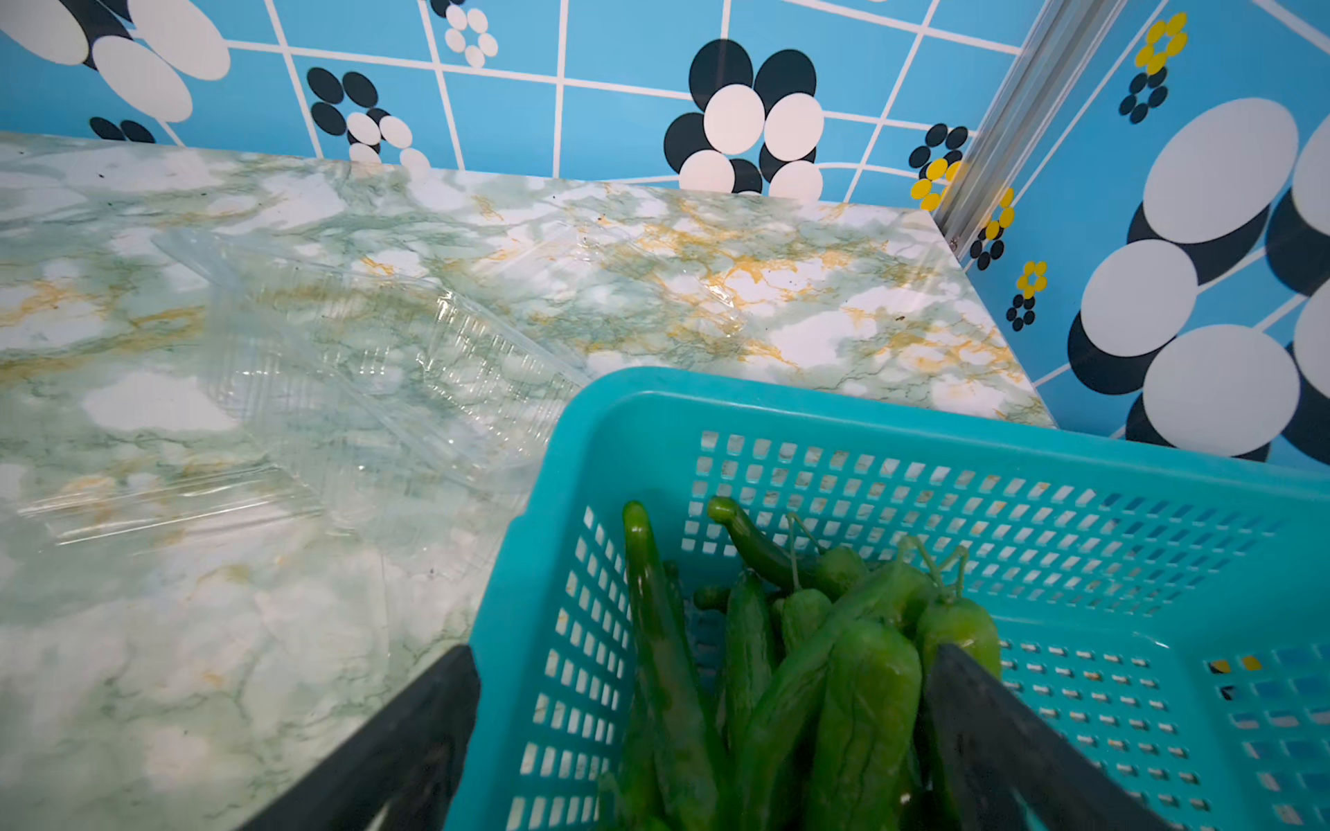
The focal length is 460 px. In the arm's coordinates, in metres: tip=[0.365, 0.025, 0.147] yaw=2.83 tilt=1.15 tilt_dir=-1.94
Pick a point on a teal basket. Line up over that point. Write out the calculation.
Teal basket: at (1147, 578)
Spot straight below the gripper: (661, 720)
Offset right in the picture ≈ 0.232 m
Offset up in the picture ≈ 0.063 m
Picture right, in the arm's axes = (cos(yaw), sin(yaw)) = (cos(2.83), sin(2.83)) = (-0.952, 0.307)
Picture up, in the arm's axes = (-sin(yaw), cos(yaw)) = (-0.307, -0.952)
Move = offset right × picture right + offset up × picture up = 0.232 × (-0.952, 0.307) + 0.063 × (-0.307, -0.952) = (-0.240, 0.011) m
Goal = tip + move = (0.365, 0.025) + (-0.240, 0.011) = (0.125, 0.036) m
Distance to move = √((-0.240)² + 0.011²) = 0.240 m
Lined up already (within 0.02 m)? 0.240 ≥ 0.02, so no
